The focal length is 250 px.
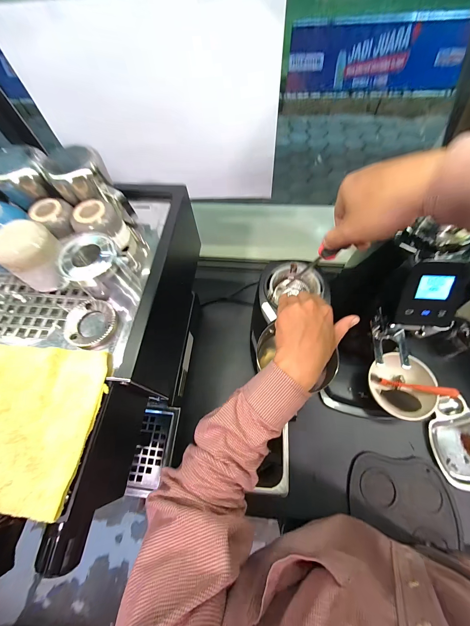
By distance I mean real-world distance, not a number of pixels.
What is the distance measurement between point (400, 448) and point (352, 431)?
0.348 ft

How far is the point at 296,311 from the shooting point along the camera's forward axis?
1.104 ft

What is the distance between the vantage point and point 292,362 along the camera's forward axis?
0.31 m

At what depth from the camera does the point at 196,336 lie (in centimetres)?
66.6

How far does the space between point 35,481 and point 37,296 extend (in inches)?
9.25

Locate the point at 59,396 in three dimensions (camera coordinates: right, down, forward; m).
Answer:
(-0.191, 0.091, 0.269)

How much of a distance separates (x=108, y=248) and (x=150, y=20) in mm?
338

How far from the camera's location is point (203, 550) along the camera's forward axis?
0.25m

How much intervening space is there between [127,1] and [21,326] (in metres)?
0.46

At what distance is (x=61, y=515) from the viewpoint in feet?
0.73

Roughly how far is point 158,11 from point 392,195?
420 mm

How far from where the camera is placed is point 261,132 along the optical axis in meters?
0.43

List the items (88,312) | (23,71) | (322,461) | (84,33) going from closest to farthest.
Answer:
(88,312) → (84,33) → (23,71) → (322,461)

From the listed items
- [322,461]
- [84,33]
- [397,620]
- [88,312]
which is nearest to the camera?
[397,620]

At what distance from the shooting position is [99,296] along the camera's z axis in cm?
32.9

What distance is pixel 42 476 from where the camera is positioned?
236 mm

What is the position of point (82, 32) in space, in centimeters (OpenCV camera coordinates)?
(-22.0, -40.5, 35.6)

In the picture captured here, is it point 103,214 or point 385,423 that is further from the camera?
point 385,423

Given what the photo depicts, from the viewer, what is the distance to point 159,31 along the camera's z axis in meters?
0.36

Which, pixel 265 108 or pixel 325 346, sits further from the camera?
pixel 265 108

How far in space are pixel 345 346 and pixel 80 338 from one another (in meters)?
0.60

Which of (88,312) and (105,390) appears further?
(88,312)

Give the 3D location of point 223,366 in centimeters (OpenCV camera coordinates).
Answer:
(-3.1, 14.6, 67.9)
